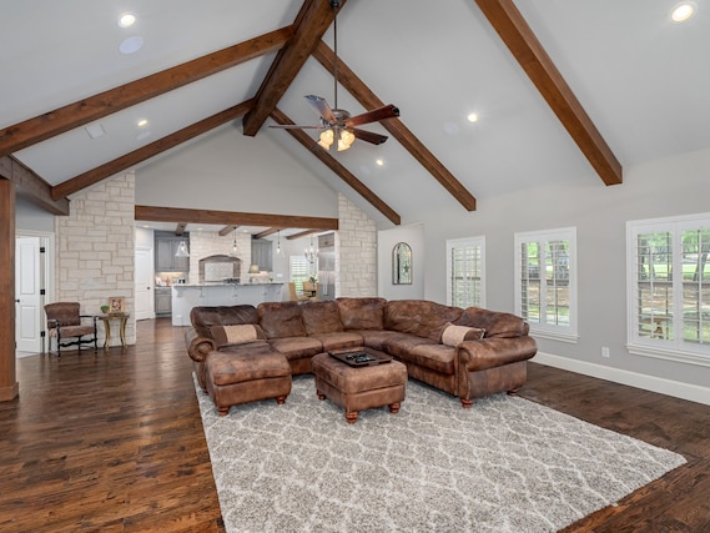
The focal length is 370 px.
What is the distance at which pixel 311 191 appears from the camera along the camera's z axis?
8543mm

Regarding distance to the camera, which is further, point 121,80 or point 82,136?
point 82,136

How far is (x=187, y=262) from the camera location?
39.2 ft

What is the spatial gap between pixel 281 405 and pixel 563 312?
13.5 ft

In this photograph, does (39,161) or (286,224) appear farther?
(286,224)

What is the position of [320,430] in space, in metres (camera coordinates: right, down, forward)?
(-0.31, 1.42, 3.20)

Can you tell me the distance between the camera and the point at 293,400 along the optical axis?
392 cm

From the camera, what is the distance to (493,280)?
638 cm

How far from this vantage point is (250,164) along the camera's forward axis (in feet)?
25.5

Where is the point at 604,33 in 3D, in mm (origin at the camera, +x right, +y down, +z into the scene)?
(2263, -2124, 3440)

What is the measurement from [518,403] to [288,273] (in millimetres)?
11295

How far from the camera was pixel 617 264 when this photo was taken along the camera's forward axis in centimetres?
476

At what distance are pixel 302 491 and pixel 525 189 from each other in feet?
17.4

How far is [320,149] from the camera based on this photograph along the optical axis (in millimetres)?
7652

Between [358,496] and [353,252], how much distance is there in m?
7.08

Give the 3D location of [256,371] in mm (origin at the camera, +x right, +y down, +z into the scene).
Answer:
(-987, 1044, 3627)

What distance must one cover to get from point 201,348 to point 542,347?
4.79 m

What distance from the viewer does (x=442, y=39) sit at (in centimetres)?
423

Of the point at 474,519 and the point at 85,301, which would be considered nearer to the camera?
the point at 474,519

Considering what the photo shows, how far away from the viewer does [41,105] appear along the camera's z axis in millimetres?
3291

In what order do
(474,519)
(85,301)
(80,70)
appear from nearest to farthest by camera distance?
(474,519) < (80,70) < (85,301)

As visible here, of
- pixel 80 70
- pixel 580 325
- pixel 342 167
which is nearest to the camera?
pixel 80 70

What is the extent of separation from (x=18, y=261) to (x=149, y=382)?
13.2 feet
